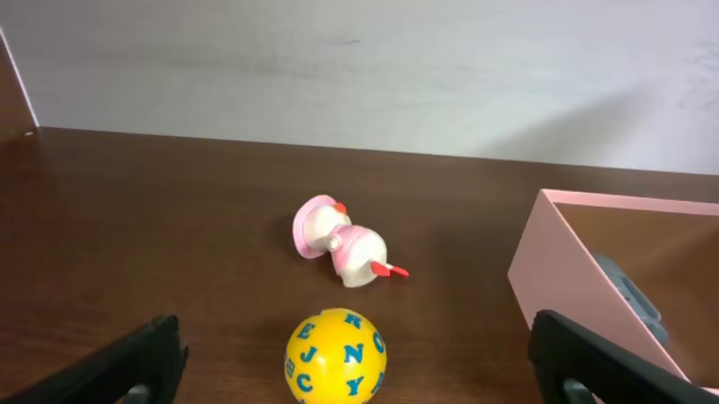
A shout from the camera bounces off each object. Which of the yellow ball at <335, 357> or the pink toy at <326, 231> sends its echo back quicker? Answer: The yellow ball
First claim: the pink toy at <326, 231> is closer to the camera than the yellow ball at <335, 357>. Second claim: the yellow ball at <335, 357> is closer to the camera than the pink toy at <326, 231>. Which should be rejected, the first claim or the second claim? Answer: The first claim
